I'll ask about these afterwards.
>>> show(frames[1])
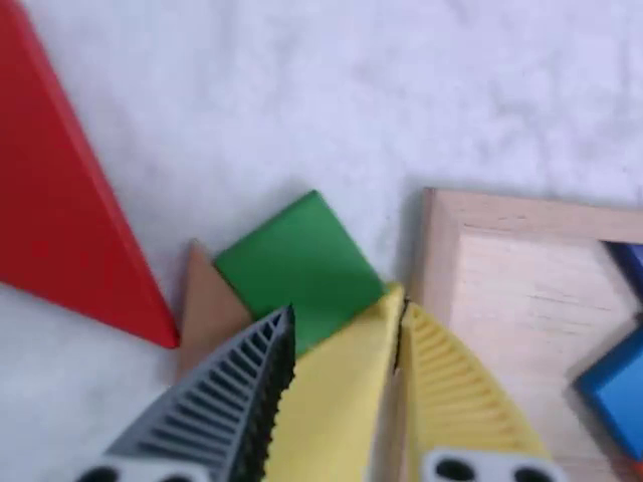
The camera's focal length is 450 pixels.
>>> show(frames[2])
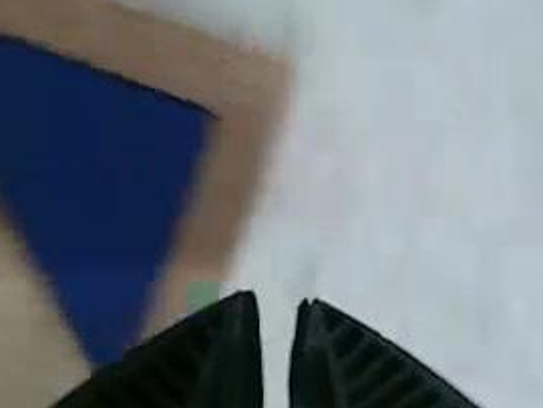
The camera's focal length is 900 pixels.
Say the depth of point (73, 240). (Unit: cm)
13.5cm.

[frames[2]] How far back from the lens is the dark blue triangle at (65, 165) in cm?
13.2cm.

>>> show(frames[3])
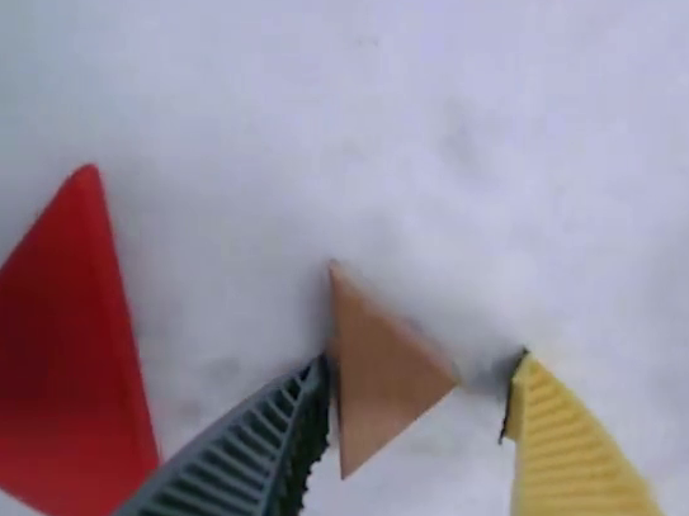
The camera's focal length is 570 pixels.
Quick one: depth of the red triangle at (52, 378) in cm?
10.8cm.

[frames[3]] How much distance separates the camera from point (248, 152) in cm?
10.2cm.

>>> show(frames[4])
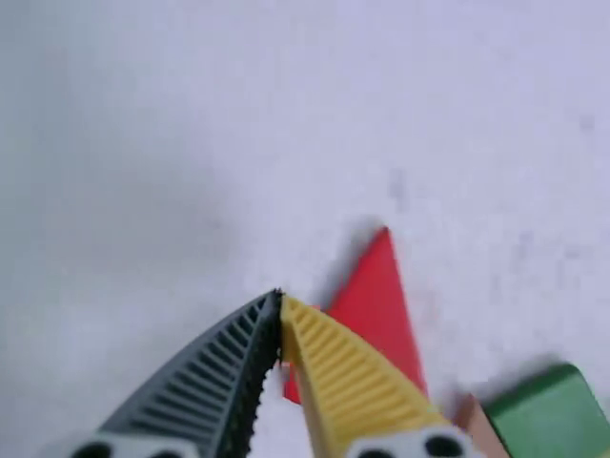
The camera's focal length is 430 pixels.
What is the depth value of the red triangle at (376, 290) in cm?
14.2cm.

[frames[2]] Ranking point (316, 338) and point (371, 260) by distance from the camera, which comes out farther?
Point (371, 260).

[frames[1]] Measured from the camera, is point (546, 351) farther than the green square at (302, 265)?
Yep.

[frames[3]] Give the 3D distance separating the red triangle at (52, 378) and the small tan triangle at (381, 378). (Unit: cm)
6.1cm.

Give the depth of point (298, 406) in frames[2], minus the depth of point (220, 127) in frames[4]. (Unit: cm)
-2.7cm.

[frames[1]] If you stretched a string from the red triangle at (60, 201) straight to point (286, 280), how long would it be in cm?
6.0cm.

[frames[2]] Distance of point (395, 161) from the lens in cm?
14.2cm.

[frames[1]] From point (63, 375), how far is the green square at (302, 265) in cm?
7.3cm.

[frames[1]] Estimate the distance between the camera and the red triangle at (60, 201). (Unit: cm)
11.3cm.

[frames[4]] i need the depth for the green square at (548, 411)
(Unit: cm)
14.8cm.

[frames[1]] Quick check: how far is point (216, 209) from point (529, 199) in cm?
8.9cm.

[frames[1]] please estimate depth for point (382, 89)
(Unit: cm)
13.0cm.

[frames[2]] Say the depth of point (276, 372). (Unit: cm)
15.2cm.

